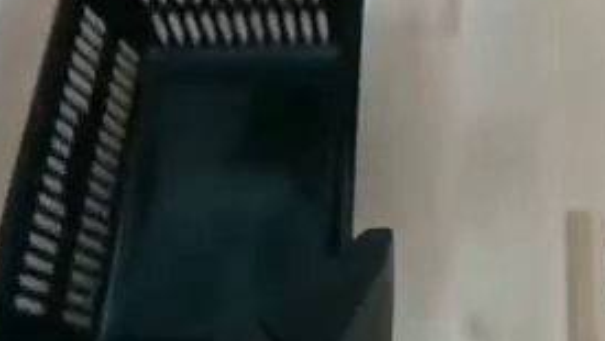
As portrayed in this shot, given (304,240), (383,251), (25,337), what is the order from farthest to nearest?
1. (304,240)
2. (25,337)
3. (383,251)

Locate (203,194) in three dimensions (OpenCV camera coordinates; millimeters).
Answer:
(-38, 9, 304)

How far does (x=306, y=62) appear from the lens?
31.9 centimetres

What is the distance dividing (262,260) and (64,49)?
105 mm

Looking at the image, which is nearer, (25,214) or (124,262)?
(25,214)

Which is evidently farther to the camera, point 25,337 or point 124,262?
point 124,262

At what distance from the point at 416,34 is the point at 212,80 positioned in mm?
91

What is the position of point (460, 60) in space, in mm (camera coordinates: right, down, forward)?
(69, -48, 305)

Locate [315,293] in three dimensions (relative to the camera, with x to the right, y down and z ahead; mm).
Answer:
(2, 14, 85)

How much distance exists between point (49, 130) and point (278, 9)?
97 millimetres

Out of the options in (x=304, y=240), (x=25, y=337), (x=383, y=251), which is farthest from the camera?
(x=304, y=240)

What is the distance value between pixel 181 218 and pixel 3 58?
0.383ft

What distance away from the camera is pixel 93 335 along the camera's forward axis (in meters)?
0.287

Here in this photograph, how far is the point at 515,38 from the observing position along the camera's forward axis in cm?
30.4

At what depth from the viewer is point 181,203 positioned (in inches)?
11.98

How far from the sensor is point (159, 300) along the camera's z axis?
29.0 centimetres

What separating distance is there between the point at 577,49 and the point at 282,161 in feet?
0.444

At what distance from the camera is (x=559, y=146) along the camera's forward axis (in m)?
0.281

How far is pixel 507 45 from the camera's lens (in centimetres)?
30.4

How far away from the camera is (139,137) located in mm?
319

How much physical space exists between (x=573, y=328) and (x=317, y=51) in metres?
0.158

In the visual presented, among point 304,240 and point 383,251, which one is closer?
point 383,251

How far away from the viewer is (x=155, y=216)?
0.997 ft
